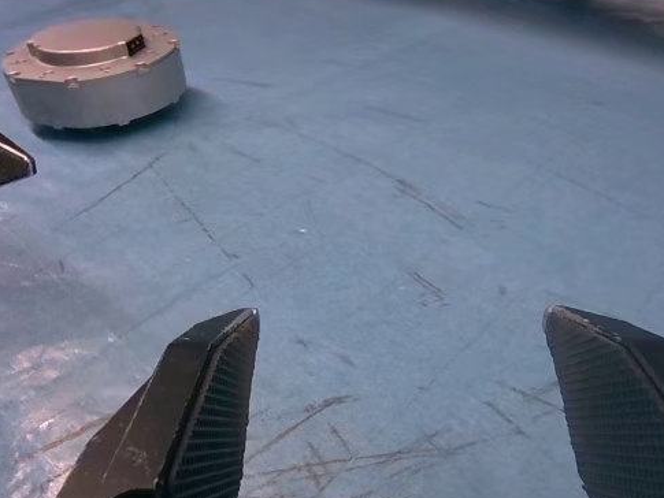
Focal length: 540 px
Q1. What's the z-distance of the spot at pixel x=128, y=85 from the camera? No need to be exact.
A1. The photo places the spot at pixel x=128, y=85 at a depth of 294 mm.

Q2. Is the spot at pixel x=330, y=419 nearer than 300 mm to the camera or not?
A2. Yes.

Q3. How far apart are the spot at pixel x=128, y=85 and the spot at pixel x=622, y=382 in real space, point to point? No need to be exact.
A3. The distance of the spot at pixel x=128, y=85 from the spot at pixel x=622, y=382 is about 285 mm.

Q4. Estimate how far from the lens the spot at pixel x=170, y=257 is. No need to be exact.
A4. In this image, the depth of the spot at pixel x=170, y=257 is roughly 224 mm.

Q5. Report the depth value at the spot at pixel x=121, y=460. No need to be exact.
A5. The z-distance from the camera to the spot at pixel x=121, y=460 is 63 mm.

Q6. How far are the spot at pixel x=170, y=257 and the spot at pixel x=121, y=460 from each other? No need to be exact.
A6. The spot at pixel x=121, y=460 lies at a distance from the spot at pixel x=170, y=257 of about 167 mm.

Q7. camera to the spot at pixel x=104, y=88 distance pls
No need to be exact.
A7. The spot at pixel x=104, y=88 has a depth from the camera of 289 mm.

